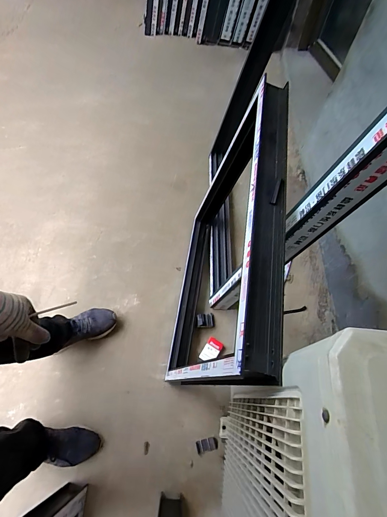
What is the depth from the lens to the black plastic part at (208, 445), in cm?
95.9
